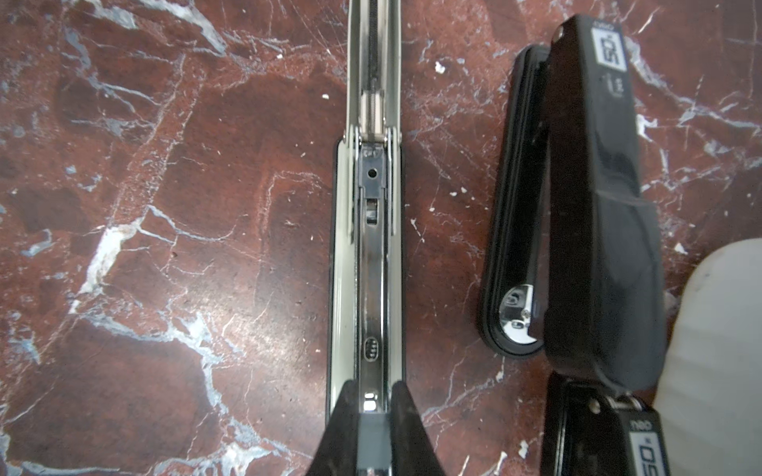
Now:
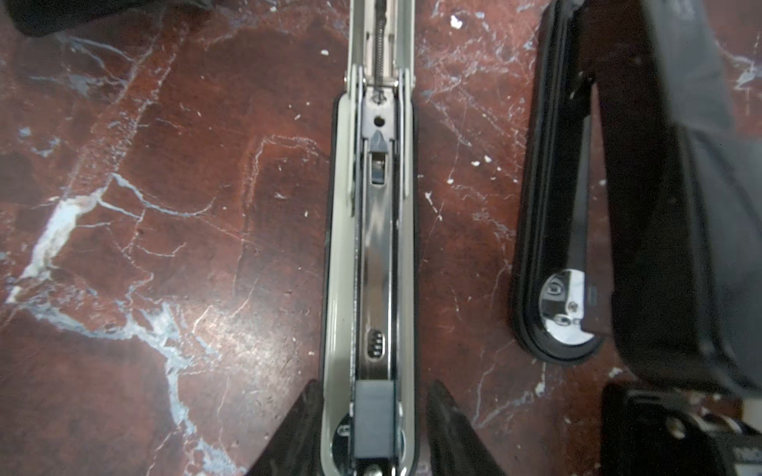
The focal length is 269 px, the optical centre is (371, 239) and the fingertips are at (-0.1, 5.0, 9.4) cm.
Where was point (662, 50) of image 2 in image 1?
[593, 123]
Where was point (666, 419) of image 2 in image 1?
[589, 399]
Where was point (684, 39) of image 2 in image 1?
[612, 113]
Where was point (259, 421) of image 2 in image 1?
[278, 403]
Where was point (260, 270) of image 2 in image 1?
[275, 285]
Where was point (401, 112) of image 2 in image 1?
[390, 164]
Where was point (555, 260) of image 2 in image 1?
[514, 276]
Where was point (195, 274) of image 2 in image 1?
[222, 289]
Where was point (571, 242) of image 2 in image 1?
[527, 262]
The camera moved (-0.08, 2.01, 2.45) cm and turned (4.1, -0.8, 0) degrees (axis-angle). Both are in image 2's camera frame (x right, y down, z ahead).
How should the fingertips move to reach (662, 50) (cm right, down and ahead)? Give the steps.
In image 1: (593, 123)
Lens distortion: small
Without the rotation = (593, 123) rotated by (-4.1, 0.8, 0) degrees = (593, 144)
Parallax in y = 144 − 50 = 94 px
Pixels from centre = 144 − 239 = -95 px
Depth = (focal length × move down − pixels from centre × move ahead) ÷ parallax = (269 × 2.01 − (-95) × 2.45) ÷ 94 = (540.69 − (-232.75)) ÷ 94 = 773.44 ÷ 94 = 8.2 cm
Right of the camera ≈ 8.9 cm
Down from the camera ≈ -5.4 cm
Offset = (right, down, depth) − fingertips = (8.9, -5.4, 8.2) − (-0.1, 5.0, 9.4) = (9.0, -10.4, -1.2) cm
Between the fingers? no
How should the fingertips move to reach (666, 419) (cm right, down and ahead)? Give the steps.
In image 1: (589, 399)
Lens distortion: small
Without the rotation = (589, 399) rotated by (-4.1, 0.8, 0) degrees = (606, 428)
Parallax in x = 606 − 666 = -60 px
Pixels from centre = 606 − 371 = 235 px
Depth = (focal length × move right − pixels from centre × move ahead) ÷ parallax = (269 × (-0.08) − 235 × 2.45) ÷ (-60) = (-21.52 − 575.75) ÷ (-60) = -597.27 ÷ (-60) = 10.0 cm
Right of the camera ≈ 11.0 cm
Down from the camera ≈ 6.3 cm
Offset = (right, down, depth) − fingertips = (11.0, 6.3, 10.0) − (-0.1, 5.0, 9.4) = (11.1, 1.3, 0.6) cm
Between the fingers? no
